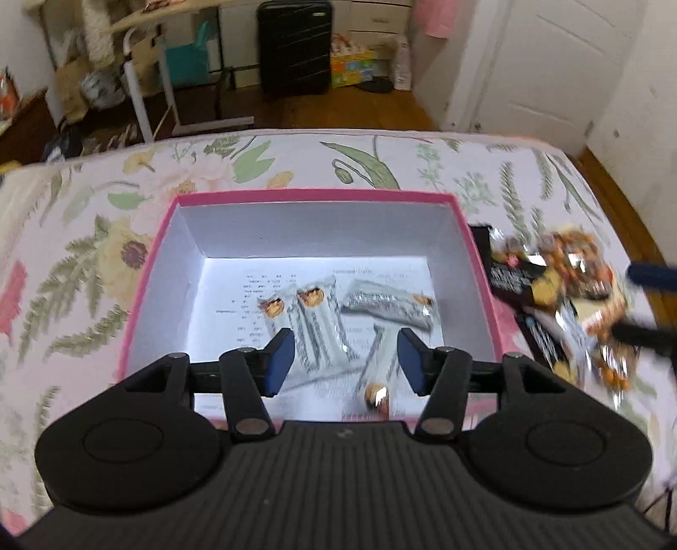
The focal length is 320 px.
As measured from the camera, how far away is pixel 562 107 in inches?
50.14

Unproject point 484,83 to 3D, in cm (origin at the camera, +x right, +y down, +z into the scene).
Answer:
(68.8, -86.7, 122.6)

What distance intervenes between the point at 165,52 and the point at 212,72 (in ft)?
1.131

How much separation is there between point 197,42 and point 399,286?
1.491 metres

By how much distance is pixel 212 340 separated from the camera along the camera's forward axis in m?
0.315

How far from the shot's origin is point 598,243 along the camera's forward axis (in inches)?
17.25

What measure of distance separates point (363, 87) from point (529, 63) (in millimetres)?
956

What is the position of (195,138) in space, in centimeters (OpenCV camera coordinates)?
(-27.9, -24.3, 53.1)

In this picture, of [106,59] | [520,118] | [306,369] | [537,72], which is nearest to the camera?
[306,369]

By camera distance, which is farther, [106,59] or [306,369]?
[106,59]

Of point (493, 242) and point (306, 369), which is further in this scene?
point (493, 242)

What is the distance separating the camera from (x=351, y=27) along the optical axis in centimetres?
143.3

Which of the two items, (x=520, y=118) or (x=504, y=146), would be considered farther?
(x=520, y=118)

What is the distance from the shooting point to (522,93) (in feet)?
4.100

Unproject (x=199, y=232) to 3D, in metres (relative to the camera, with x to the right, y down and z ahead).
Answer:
(-0.160, -0.036, 0.332)

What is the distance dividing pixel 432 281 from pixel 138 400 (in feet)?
1.132

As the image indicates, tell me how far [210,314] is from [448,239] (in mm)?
272

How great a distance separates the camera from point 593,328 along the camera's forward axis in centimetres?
30.9

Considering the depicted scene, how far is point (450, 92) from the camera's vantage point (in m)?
1.301

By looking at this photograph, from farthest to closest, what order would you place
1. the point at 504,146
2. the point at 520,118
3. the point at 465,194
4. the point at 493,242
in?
the point at 520,118 > the point at 504,146 > the point at 465,194 > the point at 493,242

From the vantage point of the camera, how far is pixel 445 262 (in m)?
0.331

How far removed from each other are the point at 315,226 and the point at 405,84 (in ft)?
5.803

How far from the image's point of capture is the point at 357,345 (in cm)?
32.3
